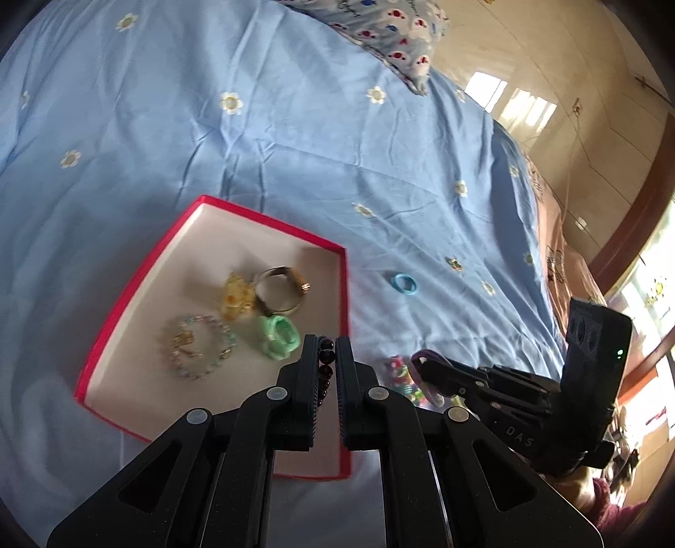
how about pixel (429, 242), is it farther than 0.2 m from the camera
yes
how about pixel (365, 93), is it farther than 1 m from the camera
no
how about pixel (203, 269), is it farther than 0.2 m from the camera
yes
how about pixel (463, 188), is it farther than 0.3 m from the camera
yes
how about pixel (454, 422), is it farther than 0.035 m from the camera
yes
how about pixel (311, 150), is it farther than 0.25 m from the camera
yes
